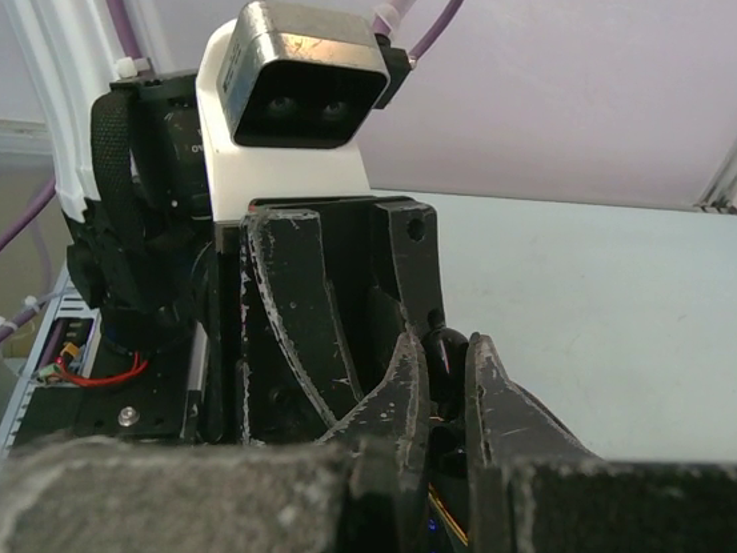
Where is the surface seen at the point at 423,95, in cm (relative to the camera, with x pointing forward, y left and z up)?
(71.2, -7.0, 22.5)

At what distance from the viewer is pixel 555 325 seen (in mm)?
581

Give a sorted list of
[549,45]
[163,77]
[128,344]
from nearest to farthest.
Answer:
[163,77]
[128,344]
[549,45]

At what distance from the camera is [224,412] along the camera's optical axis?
203mm

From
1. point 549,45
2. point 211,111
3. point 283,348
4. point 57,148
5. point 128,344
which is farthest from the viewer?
point 549,45

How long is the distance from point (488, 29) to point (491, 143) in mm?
154

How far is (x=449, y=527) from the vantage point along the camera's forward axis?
0.466 ft

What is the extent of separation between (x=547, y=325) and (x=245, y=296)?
460 mm

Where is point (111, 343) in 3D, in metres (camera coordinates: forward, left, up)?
(0.480, 0.198, -0.052)

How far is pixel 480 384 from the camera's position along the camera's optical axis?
0.105m

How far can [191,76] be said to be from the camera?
0.759ft

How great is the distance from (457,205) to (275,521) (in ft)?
2.287

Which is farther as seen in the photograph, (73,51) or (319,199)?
(73,51)

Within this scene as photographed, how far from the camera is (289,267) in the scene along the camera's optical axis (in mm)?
175

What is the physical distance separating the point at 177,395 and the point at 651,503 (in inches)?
18.54

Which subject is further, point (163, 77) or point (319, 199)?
point (163, 77)

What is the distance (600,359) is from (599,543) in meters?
0.572

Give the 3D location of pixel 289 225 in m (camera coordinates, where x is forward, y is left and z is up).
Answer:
(0.176, 0.022, 0.015)

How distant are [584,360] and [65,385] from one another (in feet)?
1.475

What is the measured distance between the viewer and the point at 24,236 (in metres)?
0.583

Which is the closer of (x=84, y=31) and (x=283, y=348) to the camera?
(x=283, y=348)

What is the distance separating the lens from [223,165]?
0.192 meters

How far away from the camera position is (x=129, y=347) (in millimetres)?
473
